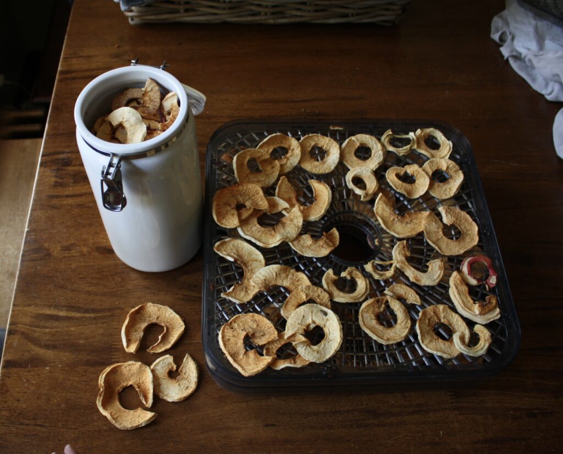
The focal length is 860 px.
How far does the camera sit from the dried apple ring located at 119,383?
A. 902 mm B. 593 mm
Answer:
A.
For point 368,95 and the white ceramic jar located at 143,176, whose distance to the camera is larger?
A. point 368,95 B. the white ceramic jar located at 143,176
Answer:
A.
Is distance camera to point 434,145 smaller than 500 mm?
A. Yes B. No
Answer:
B.
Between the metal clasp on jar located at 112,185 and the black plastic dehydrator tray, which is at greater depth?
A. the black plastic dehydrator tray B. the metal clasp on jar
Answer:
A.
